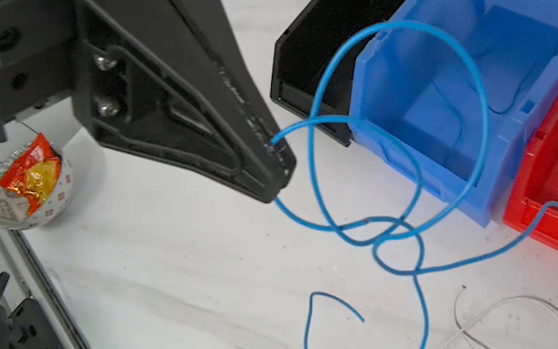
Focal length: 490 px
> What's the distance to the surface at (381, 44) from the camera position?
Close to 43.0 cm.
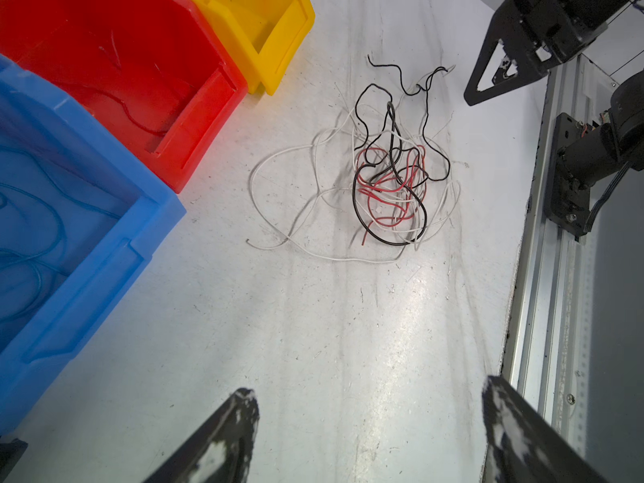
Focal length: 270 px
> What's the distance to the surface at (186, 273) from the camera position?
Close to 23.6 cm.
